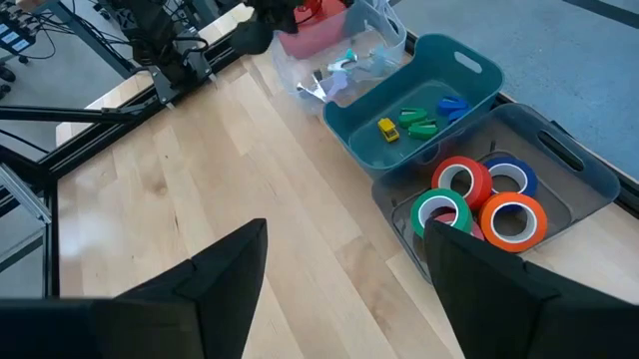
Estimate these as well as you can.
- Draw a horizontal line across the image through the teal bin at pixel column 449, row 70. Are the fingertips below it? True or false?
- true
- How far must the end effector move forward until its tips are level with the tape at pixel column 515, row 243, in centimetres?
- roughly 19.0 centimetres
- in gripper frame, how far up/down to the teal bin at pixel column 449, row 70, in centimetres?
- 3.8 centimetres up
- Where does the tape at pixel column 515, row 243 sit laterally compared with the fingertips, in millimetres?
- 190 millimetres right
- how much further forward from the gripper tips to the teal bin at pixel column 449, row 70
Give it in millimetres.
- roughly 392 millimetres
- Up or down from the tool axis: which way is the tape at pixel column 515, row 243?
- down
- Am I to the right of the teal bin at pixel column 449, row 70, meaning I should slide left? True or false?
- false
